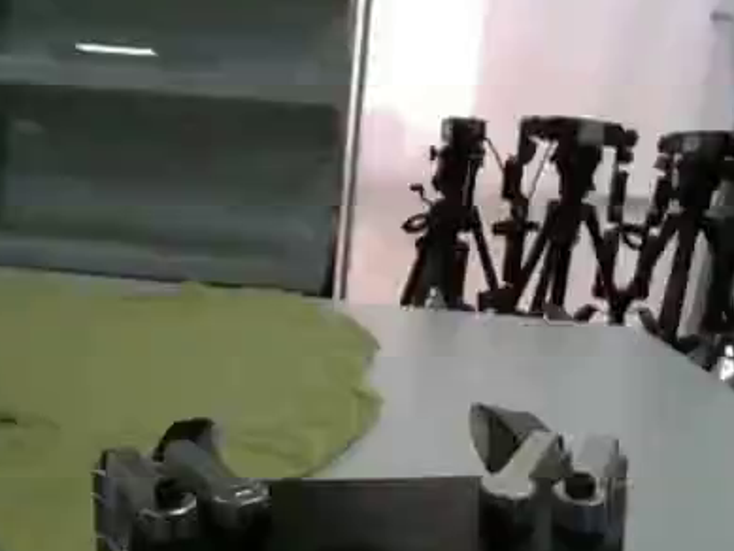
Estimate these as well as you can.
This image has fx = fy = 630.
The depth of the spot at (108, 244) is 4.3 feet.
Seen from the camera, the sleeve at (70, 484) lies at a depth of 1.1 feet.
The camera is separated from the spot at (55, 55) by 3.8 feet.
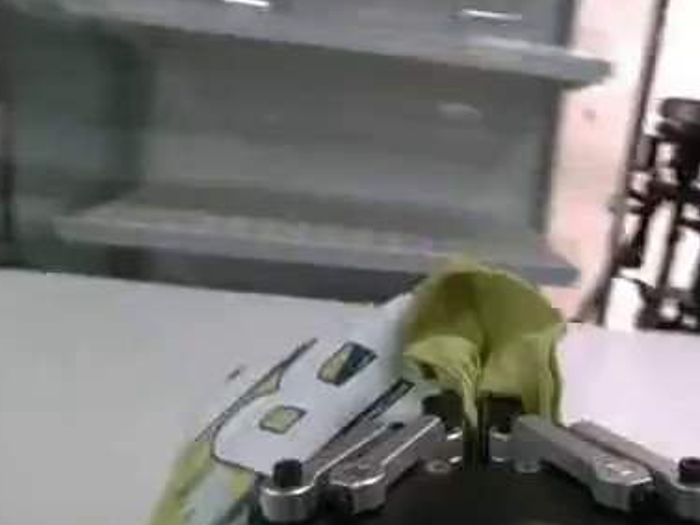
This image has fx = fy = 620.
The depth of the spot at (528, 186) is 4.6 feet.
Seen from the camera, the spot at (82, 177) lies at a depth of 3.9 feet.
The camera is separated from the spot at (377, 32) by 3.2 feet.
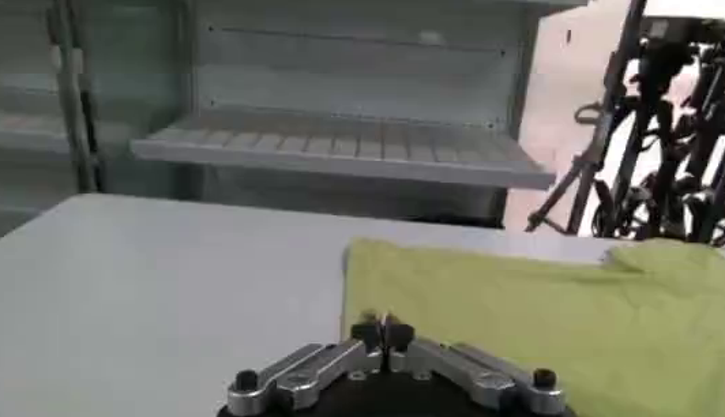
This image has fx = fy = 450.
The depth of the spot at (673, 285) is 1.4 feet.
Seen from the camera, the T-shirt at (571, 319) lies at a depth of 1.2 feet.
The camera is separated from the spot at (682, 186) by 3.6 feet.
